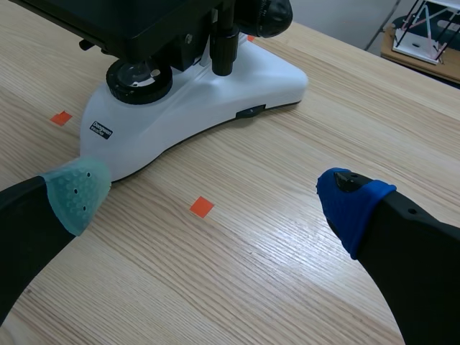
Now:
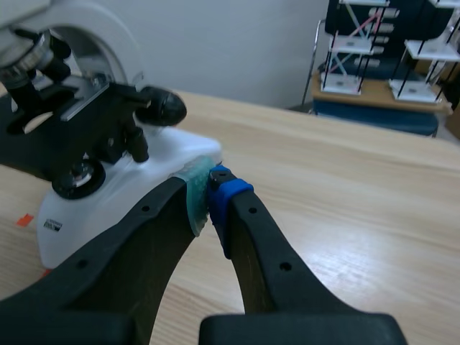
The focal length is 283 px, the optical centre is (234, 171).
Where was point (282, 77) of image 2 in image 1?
[345, 26]
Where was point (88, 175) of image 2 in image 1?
[151, 77]
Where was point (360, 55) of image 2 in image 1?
[452, 15]
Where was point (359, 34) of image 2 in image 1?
out of view
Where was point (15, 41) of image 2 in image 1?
out of view
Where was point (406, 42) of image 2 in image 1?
out of view
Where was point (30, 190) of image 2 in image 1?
[68, 83]
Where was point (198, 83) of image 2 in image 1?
hidden
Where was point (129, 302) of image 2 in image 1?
on the gripper
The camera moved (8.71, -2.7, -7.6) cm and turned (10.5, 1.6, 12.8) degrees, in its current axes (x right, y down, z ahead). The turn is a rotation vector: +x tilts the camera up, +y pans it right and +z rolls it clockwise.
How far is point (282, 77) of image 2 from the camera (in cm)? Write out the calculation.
Same point in image 1: (345, 26)
Lens distortion: small
Corrected for the turn = (345, 26) rotated by (-10.5, -1.6, -12.8) degrees = (302, 69)
Disparity in x = 302 − 282 = 20 px
Pixels from centre = 302 − 234 = 68 px
Depth = (focal length × move right − pixels from centre × move ahead) ÷ disparity = (283 × 8.71 − 68 × (-7.6)) ÷ 20 = (2464.93 − (-516.8)) ÷ 20 = 2981.73 ÷ 20 = 149.1 cm
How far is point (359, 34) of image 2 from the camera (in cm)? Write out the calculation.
Same point in image 1: out of view, so can't triangulate
Depth ≈ 106.9 cm
